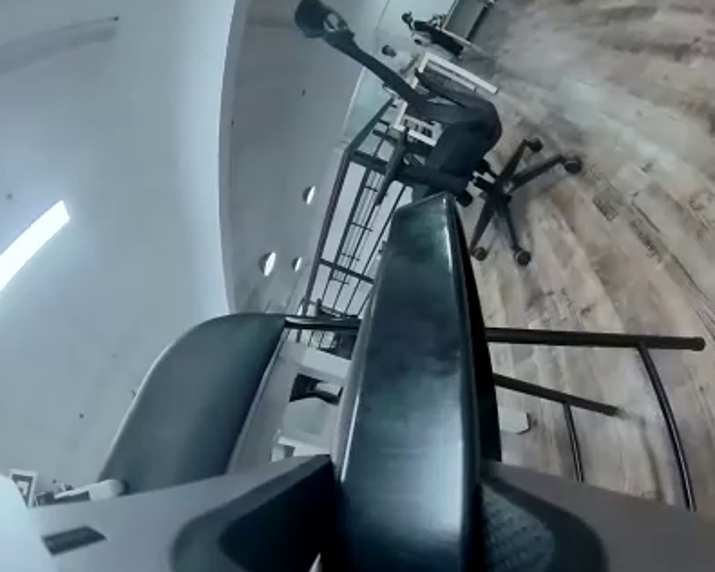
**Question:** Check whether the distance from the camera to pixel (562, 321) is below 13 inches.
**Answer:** No

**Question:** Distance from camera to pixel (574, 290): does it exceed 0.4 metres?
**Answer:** Yes

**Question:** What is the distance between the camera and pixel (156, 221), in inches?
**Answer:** Approx. 130.8 inches

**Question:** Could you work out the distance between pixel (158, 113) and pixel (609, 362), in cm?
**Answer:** Approx. 379.1 centimetres

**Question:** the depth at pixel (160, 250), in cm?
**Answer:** Approx. 368.7 centimetres

